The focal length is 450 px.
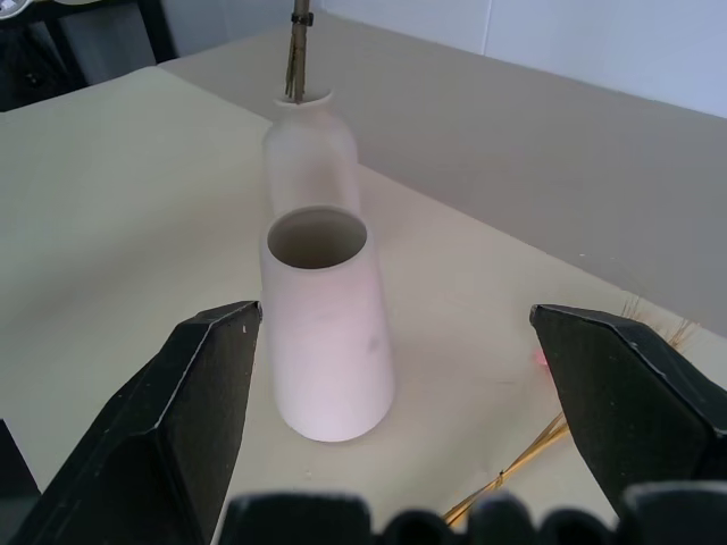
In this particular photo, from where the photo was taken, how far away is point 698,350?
1.058 feet

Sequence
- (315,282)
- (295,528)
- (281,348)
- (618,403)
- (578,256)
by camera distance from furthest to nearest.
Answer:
(578,256) → (281,348) → (315,282) → (618,403) → (295,528)

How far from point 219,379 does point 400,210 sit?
389 millimetres

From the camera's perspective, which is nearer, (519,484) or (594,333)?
(594,333)

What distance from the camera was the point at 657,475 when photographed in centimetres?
6.6

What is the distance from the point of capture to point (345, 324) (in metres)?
0.215

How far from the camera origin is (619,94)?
645 mm

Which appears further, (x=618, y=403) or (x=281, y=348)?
(x=281, y=348)

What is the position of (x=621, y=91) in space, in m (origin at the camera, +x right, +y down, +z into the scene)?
(0.379, -0.259, 0.645)

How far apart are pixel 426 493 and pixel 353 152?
24.6 cm

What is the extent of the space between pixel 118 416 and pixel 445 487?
239 millimetres

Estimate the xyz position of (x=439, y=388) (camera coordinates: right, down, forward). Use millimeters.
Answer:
(54, 79, 304)

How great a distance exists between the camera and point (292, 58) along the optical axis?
0.957 ft

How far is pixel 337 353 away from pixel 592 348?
157 mm

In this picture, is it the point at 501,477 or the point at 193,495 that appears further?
the point at 501,477

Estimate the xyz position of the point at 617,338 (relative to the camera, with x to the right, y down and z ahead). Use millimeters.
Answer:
(43, 11, 74)

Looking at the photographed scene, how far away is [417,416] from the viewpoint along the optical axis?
28.9 cm

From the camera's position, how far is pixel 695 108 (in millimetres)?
594

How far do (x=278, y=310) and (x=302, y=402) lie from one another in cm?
6.8

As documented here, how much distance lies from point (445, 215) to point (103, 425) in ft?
1.355

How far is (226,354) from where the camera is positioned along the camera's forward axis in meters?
0.081

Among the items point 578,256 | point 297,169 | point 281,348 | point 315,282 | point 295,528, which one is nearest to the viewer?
point 295,528

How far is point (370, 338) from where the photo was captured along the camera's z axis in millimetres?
232
